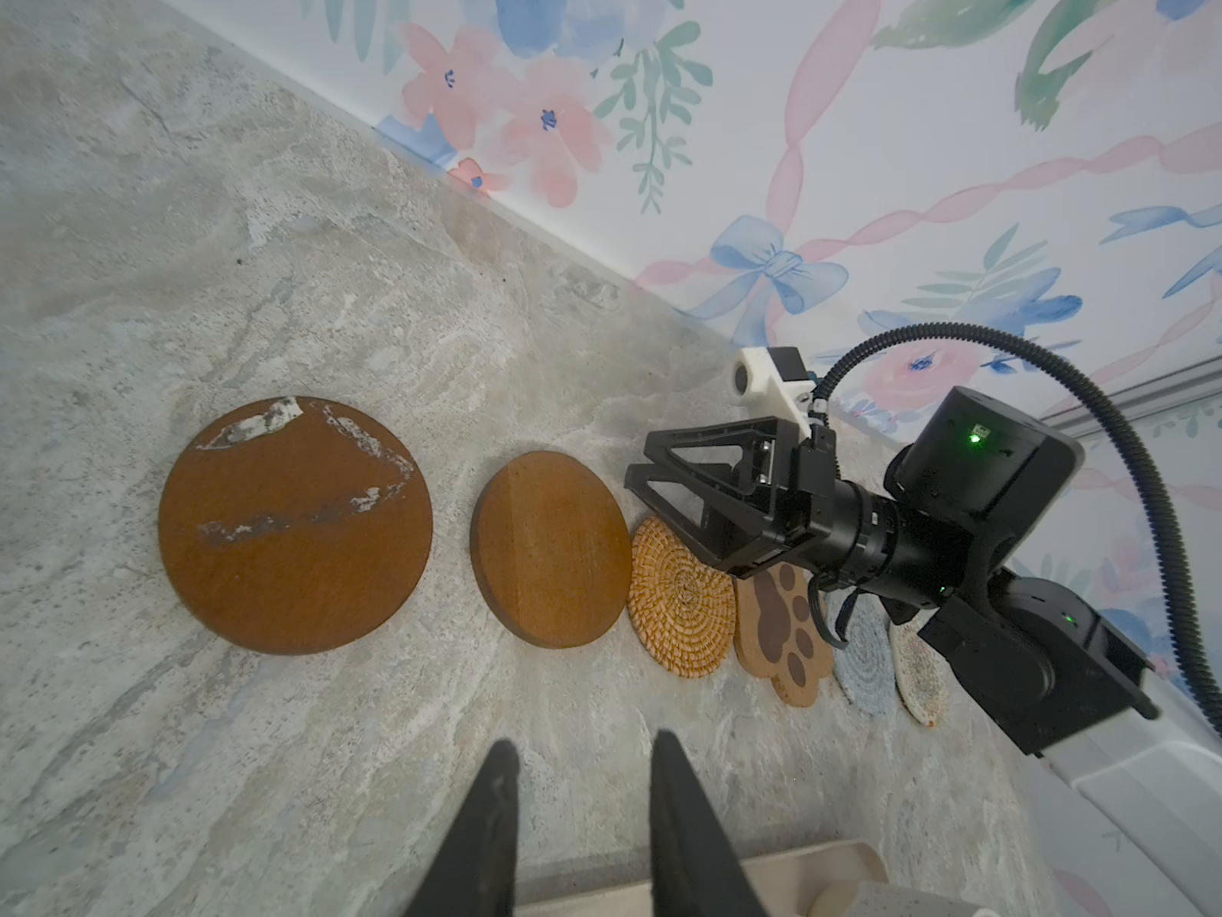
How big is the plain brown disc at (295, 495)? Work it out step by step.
Real span: about 10.7 cm
Endpoints: (295, 397), (295, 653)
Apparent span = 653 - 397 = 256 px
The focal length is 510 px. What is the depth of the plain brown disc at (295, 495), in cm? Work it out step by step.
Distance = focal length * real span / apparent span = 510 * 10.7 / 256 = 21.3 cm
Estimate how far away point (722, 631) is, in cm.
37.0
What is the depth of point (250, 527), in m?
0.21
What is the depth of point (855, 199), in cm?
41.3
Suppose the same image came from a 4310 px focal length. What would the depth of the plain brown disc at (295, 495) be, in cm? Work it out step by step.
Distance = focal length * real span / apparent span = 4310 * 10.7 / 256 = 180.1 cm
